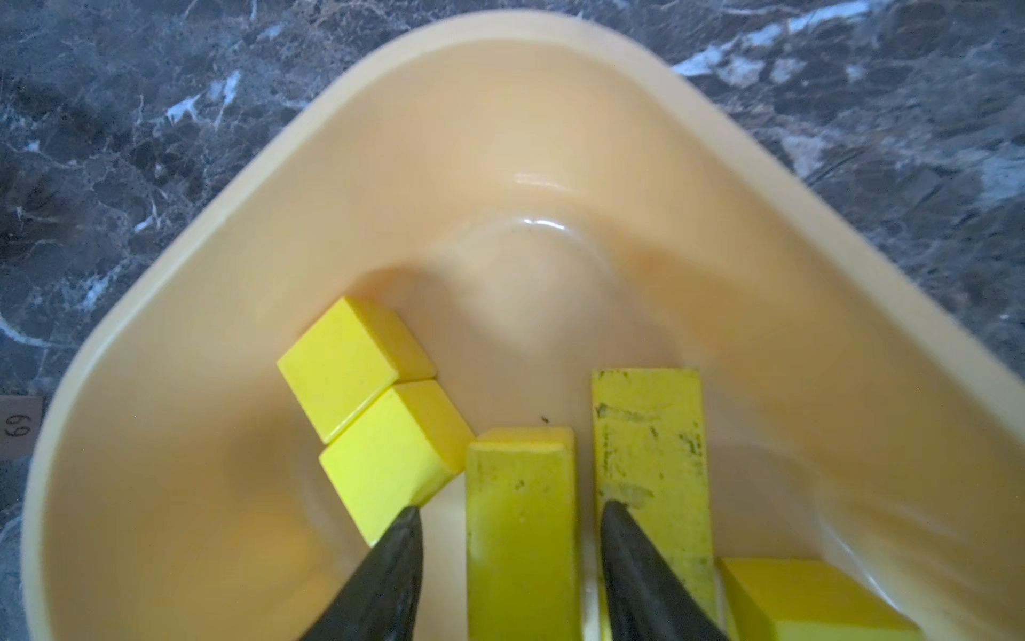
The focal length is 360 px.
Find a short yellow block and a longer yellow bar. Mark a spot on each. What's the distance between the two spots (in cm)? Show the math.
Short yellow block: pixel (393, 459), depth ≈ 9.9 cm
Longer yellow bar: pixel (649, 415), depth ≈ 10.2 cm
Offset in the image plane ≈ 7.2 cm
Depth offset = 10.2 - 9.9 = 0.3 cm
Straight-line distance = √(offset in the image plane² + depth offset²) = √(7.2² + 0.3²) = 7.2 cm
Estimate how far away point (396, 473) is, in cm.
9.8
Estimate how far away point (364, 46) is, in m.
0.16
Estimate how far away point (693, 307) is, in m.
0.10
